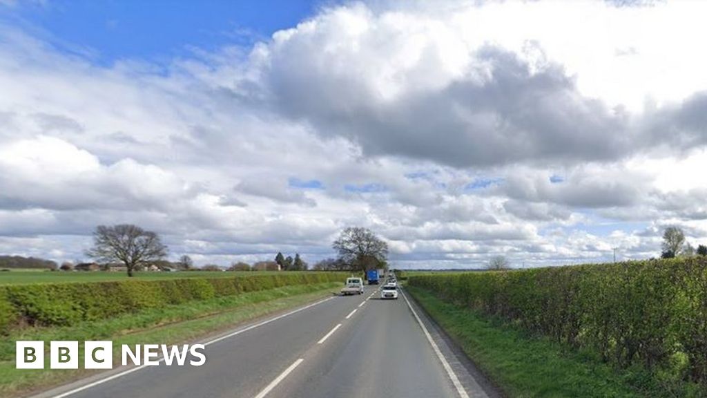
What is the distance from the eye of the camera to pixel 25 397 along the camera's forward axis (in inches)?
396

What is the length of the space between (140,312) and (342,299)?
1157 inches

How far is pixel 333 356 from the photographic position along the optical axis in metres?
15.5

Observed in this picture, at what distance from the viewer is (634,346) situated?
10781 mm

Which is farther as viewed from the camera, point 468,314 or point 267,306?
point 267,306

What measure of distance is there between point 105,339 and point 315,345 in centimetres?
689

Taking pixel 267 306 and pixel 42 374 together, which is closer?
pixel 42 374

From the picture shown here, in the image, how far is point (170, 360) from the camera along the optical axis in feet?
48.4

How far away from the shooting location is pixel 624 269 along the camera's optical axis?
454 inches

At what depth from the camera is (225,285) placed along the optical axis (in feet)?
151

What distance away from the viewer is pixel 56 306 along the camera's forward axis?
854 inches

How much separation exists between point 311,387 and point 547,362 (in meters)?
5.01

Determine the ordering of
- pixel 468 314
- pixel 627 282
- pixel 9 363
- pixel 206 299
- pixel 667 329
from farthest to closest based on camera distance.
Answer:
pixel 206 299
pixel 468 314
pixel 9 363
pixel 627 282
pixel 667 329

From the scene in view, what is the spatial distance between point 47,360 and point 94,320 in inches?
400

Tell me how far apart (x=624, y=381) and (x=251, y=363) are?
801 cm

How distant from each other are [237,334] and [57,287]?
6979mm

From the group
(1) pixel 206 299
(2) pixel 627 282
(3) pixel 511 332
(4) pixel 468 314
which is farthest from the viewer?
(1) pixel 206 299

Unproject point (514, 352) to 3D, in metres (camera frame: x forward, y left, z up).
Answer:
(14.28, -3.82, -3.64)

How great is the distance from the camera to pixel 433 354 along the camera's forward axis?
16.0 metres

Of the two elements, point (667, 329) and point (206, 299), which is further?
point (206, 299)

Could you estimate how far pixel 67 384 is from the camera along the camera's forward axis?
1136 centimetres

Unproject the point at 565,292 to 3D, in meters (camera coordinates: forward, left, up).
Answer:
(15.13, -5.34, -2.36)

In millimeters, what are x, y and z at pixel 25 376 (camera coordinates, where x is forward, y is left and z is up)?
(11531, 6298, -3418)
